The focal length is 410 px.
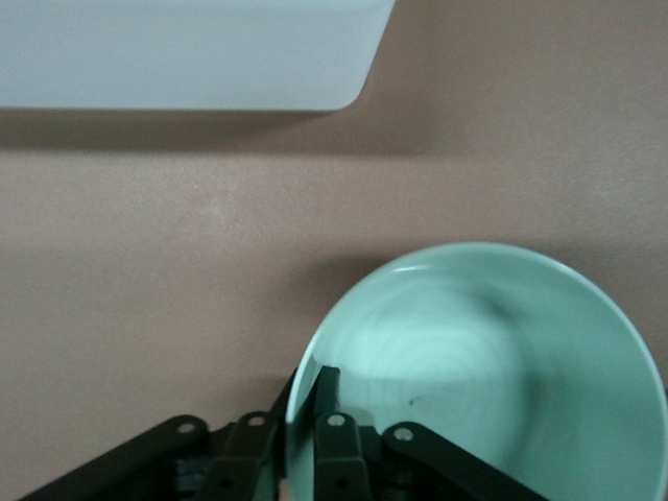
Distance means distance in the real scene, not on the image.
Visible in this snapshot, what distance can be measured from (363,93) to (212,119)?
61 millimetres

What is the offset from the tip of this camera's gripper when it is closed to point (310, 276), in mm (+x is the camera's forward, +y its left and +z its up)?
(1, 1, 54)

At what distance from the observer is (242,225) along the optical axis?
0.16m

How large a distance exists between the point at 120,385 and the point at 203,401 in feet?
0.12

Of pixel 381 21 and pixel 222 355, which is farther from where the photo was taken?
pixel 222 355

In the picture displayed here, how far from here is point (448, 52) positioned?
15.9 centimetres

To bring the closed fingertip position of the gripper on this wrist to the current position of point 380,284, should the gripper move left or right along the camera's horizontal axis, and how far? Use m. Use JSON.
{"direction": "right", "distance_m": 0.027}

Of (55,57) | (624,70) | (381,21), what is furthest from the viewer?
(624,70)

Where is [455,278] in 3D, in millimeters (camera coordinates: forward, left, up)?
(157, -46, -9)

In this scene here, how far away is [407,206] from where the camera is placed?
0.16 metres

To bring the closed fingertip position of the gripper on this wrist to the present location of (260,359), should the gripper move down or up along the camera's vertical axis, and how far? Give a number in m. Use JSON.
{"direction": "up", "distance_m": 0.019}

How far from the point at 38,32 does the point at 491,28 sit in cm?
15.6

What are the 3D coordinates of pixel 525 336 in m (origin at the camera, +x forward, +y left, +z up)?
(0.159, -0.074, -0.032)

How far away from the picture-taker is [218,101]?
0.16 metres

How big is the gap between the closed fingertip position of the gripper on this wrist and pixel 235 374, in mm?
35

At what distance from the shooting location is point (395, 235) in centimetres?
16.4

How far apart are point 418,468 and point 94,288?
0.470ft

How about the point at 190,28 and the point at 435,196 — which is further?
the point at 435,196

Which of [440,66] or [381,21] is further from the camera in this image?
[440,66]

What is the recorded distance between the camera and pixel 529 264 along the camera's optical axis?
13.3 cm

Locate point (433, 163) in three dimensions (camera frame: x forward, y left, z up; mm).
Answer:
(162, -39, 37)

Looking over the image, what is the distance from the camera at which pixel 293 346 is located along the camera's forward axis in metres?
0.17

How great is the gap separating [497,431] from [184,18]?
18.2cm

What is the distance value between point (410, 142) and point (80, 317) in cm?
15.4

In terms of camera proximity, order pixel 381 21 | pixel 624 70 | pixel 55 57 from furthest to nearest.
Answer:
1. pixel 624 70
2. pixel 55 57
3. pixel 381 21

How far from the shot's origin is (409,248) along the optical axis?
0.16 meters

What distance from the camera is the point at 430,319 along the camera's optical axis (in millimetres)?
164
